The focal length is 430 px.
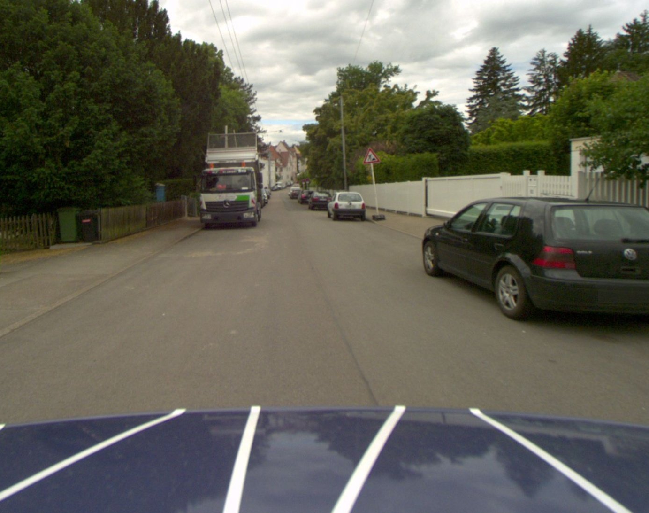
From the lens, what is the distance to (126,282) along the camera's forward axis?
7.76 m

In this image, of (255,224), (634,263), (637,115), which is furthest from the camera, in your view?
(255,224)

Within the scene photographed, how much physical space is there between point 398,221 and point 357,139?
22107 mm

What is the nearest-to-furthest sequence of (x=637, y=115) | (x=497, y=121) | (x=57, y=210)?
(x=637, y=115)
(x=57, y=210)
(x=497, y=121)

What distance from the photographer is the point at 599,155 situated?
31.8 ft

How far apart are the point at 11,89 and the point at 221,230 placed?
9.65 metres

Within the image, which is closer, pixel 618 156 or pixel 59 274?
pixel 59 274

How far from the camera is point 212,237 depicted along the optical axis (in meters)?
15.2

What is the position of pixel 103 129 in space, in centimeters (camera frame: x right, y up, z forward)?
(-619, 347, 1074)

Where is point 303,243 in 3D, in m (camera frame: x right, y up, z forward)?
(-0.72, 0.41, 12.61)

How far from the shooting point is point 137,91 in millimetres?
11176

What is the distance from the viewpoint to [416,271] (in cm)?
879

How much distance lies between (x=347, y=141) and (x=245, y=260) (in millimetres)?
31590

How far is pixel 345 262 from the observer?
31.7 ft

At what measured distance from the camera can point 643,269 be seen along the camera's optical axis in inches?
191

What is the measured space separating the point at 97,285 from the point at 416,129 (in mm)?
25843

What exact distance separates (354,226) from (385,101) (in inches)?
1006

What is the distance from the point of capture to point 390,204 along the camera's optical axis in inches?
993

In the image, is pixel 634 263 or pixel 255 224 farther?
pixel 255 224

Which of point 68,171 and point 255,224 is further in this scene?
point 255,224

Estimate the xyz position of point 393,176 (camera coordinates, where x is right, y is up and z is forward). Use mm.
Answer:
(3895, 4828, 26210)

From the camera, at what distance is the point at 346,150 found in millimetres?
37437

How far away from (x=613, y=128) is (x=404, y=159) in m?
15.6
